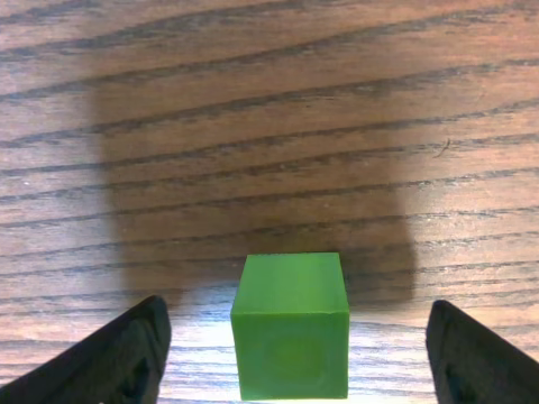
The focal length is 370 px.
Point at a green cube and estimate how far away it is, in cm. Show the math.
Position in the image: (289, 326)
Edges: (233, 327), (348, 325)
Apparent size = sqrt((348 - 233)**2 + (327 - 325)**2) = 115 px
Physical size ~ 2.5 cm
Distance = focal length * physical size / apparent size = 370 * 2.5 / 115 = 8.0 cm
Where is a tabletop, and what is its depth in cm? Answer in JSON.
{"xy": [274, 101], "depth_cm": 9.2}
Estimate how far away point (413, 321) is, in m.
0.11
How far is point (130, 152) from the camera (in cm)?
9.8
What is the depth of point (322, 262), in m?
0.10
